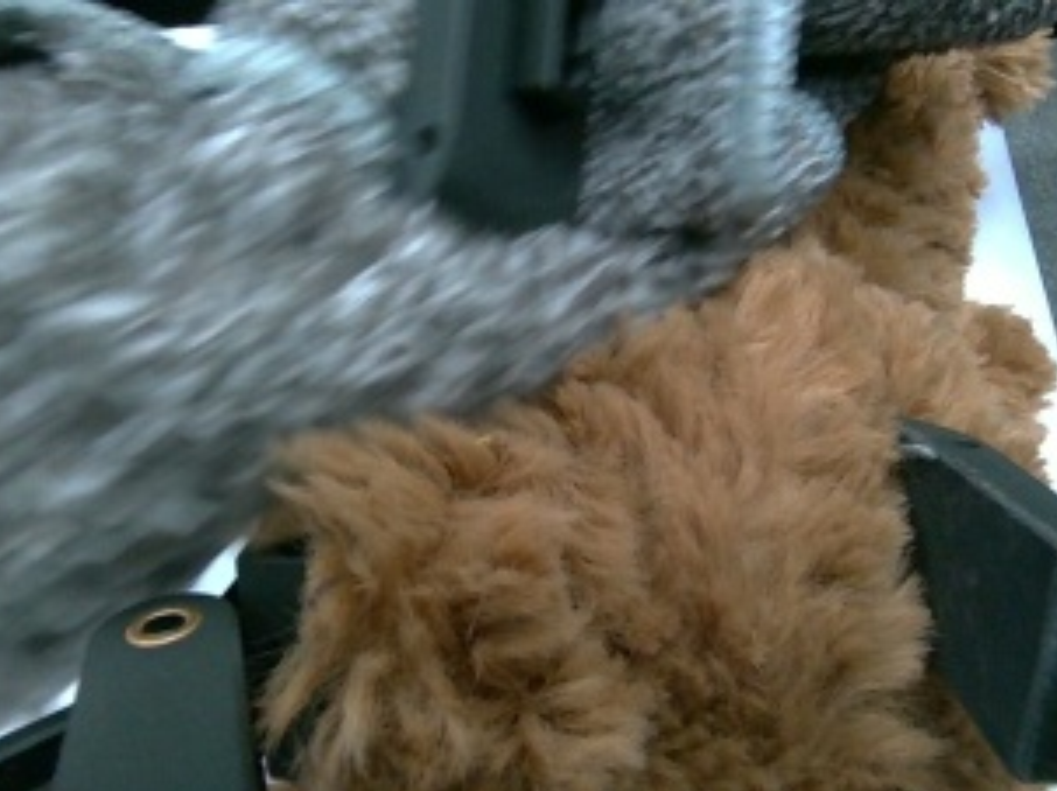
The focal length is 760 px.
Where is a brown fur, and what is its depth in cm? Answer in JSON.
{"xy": [614, 698], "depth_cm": 7.9}
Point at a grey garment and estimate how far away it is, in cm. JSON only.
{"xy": [106, 351], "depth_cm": 8.8}
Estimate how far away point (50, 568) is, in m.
0.092
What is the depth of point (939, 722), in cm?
8.4
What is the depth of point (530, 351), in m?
0.105
